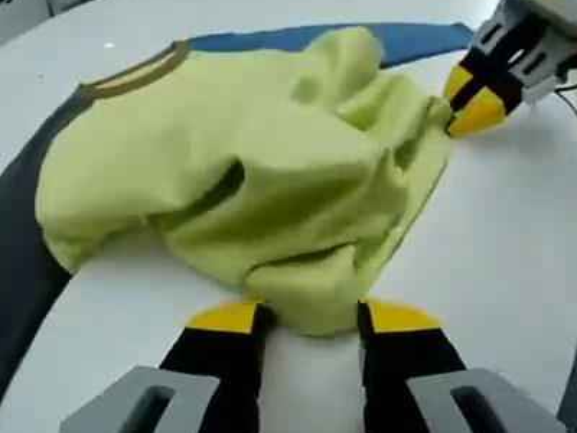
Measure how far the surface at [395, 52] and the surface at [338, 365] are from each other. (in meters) 0.323 m
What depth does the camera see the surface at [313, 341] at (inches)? 4.9 in
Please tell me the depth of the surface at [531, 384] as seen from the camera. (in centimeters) 9.7 cm
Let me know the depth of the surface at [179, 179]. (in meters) 0.133 m
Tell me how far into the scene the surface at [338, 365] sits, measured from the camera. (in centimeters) 11.8 cm
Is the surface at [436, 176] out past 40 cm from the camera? No
